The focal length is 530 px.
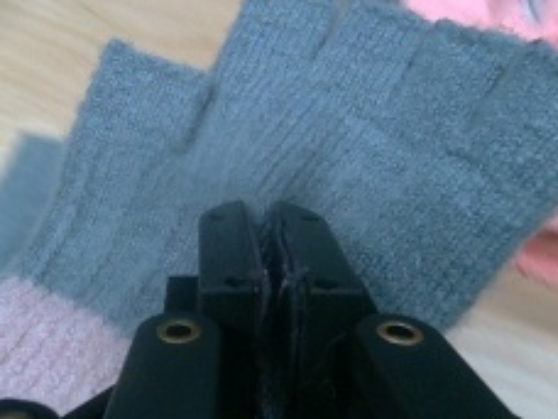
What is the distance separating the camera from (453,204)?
0.100 meters

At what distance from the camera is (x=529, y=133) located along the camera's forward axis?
0.100m

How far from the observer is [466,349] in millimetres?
222

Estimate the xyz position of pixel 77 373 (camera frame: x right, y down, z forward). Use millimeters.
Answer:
(-39, 32, 99)

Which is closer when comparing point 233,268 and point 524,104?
point 233,268

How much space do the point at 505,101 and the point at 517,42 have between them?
0.011 meters

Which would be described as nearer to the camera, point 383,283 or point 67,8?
point 383,283

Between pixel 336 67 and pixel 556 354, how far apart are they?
169 millimetres

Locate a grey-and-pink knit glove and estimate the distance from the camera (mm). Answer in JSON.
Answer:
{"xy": [370, 140], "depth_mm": 106}

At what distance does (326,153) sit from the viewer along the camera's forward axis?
108 millimetres

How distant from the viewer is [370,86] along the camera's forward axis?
110mm

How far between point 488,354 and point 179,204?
162 millimetres

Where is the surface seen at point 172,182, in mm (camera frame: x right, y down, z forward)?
(-23, -6, 113)

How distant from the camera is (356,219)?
0.336 feet

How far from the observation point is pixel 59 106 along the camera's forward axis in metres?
0.283

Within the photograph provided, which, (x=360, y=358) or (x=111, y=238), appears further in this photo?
(x=111, y=238)

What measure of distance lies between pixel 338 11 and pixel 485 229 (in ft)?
0.185

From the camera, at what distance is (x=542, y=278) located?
9.38 inches
